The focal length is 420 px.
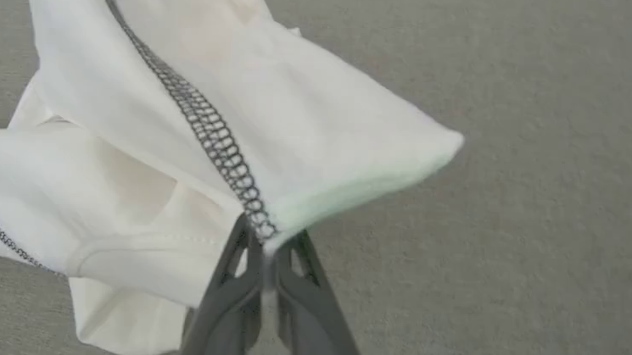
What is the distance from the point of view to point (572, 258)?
0.26m

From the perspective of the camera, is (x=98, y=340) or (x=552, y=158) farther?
(x=552, y=158)

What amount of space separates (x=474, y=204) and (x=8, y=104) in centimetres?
34.3

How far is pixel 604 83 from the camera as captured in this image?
0.32 m

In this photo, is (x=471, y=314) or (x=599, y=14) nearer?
(x=471, y=314)

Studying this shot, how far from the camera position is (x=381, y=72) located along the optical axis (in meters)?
0.32

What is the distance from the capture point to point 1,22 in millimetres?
347

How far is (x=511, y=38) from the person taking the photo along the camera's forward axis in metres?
0.34

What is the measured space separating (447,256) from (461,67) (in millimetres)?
149

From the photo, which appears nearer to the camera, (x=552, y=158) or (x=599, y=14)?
(x=552, y=158)

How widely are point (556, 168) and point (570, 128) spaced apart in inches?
1.46

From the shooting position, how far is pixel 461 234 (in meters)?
0.26

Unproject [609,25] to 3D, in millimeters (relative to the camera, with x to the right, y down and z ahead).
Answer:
(239, -124, 358)

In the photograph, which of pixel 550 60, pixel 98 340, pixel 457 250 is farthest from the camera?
pixel 550 60

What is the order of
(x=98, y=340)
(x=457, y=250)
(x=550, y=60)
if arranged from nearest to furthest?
(x=98, y=340), (x=457, y=250), (x=550, y=60)

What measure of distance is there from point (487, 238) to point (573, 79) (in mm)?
154

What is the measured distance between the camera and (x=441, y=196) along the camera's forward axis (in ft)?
0.89

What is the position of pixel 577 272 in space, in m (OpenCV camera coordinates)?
(0.149, 0.055, 0.256)

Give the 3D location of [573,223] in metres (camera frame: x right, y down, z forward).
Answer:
(0.156, 0.028, 0.270)

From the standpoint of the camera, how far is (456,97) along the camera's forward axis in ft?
1.01

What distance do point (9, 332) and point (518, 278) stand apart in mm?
298

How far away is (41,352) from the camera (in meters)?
0.23
